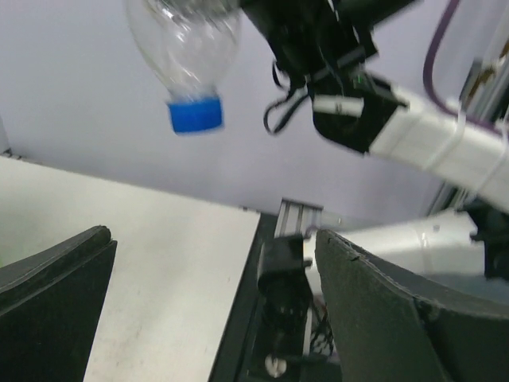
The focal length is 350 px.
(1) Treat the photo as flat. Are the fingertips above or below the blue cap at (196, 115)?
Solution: In the photo, the fingertips are below the blue cap at (196, 115).
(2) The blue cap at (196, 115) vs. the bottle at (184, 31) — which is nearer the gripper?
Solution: It's the blue cap that's closer.
